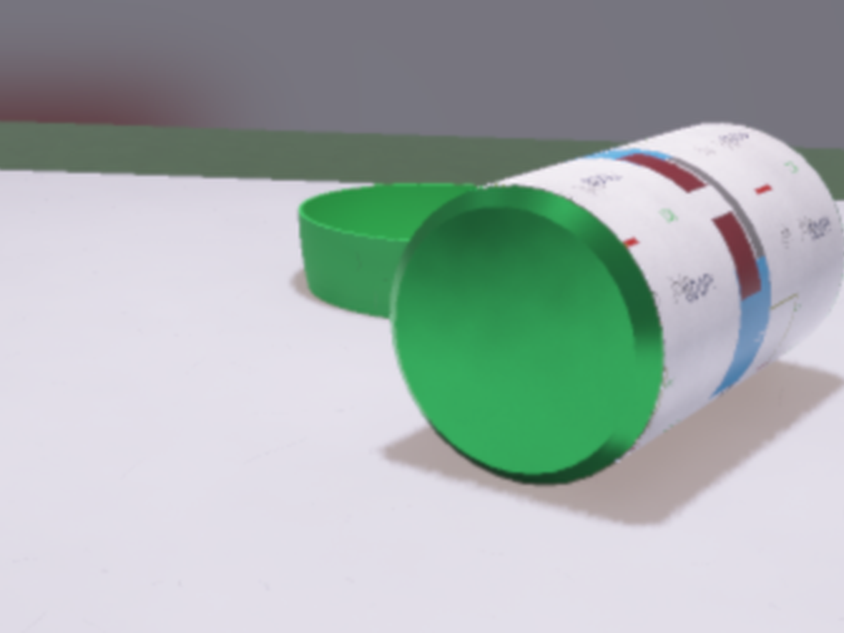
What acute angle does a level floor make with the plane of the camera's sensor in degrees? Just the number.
74

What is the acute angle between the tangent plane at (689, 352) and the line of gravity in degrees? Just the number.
1

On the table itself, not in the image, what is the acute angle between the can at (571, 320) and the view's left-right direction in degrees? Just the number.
58

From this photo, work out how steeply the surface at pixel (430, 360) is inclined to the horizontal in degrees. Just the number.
90

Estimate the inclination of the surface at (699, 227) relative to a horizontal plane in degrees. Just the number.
49

